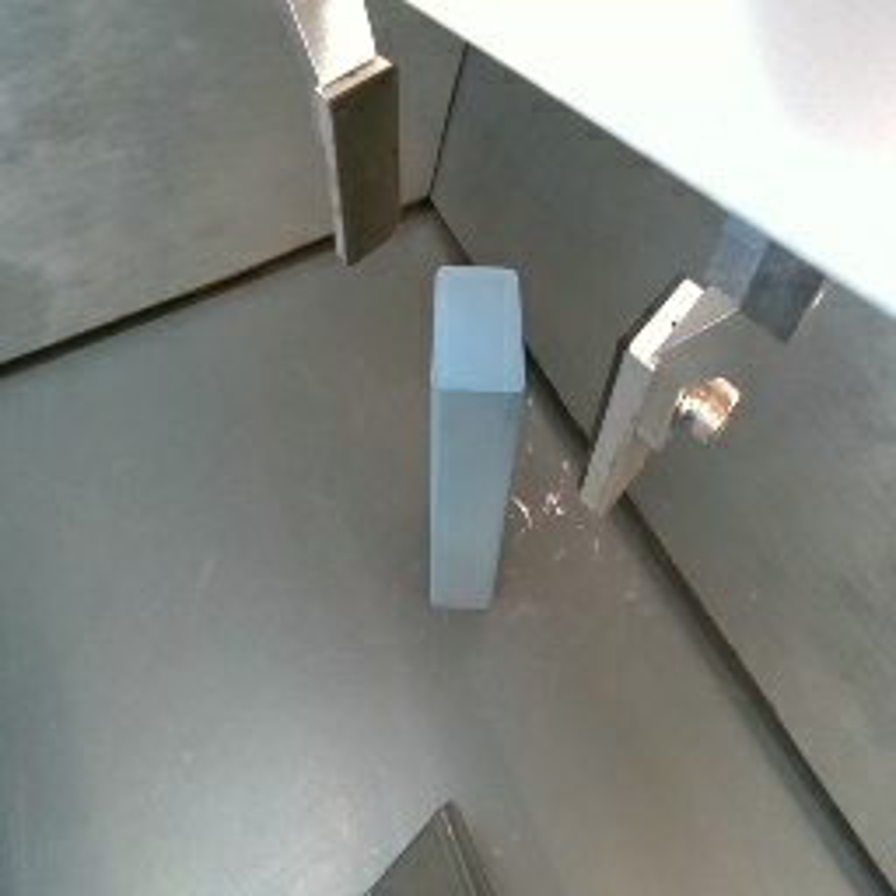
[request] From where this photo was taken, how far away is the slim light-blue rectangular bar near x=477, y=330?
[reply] 16.1 cm.
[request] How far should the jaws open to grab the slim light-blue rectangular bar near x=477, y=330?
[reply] 2.5 cm.
